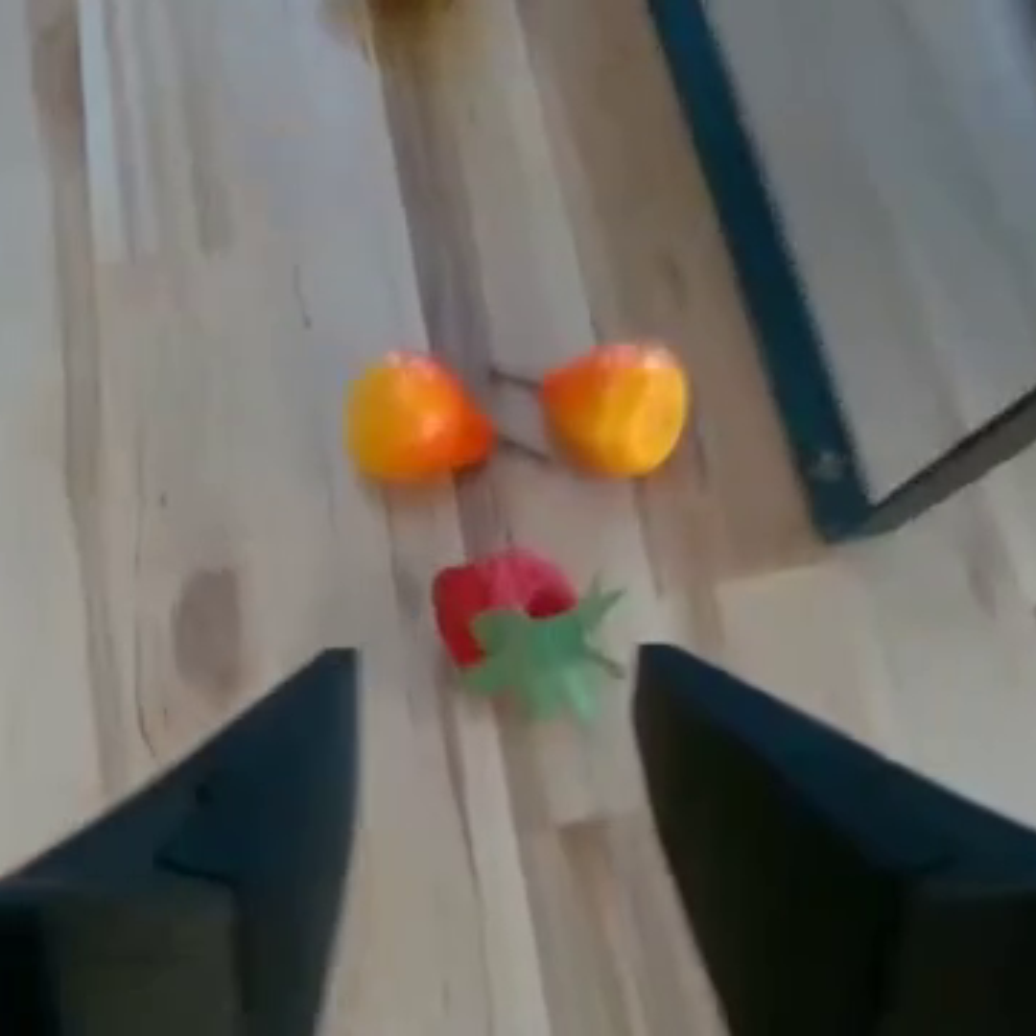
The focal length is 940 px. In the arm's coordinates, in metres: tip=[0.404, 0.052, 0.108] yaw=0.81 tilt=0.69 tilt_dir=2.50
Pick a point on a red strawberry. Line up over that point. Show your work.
Red strawberry: at (516, 623)
Going straight down, the gripper lands at: (517, 755)
Error right in the image ≈ 0.001 m
Error up in the image ≈ 0.025 m
Image right, in the arm's axes = (cos(yaw), sin(yaw)) = (cos(0.81), sin(0.81)) = (0.689, 0.724)
Image up, in the arm's axes = (-sin(yaw), cos(yaw)) = (-0.724, 0.689)
Move = error right × image right + error up × image up = 0.001 × (0.689, 0.724) + 0.025 × (-0.724, 0.689) = (-0.017, 0.018) m
Goal = tip + move = (0.404, 0.052) + (-0.017, 0.018) = (0.387, 0.070) m
Distance to move = √((-0.017)² + 0.018²) = 0.025 m
Already lined up (within 0.02 m)? 0.025 ≥ 0.02, so no
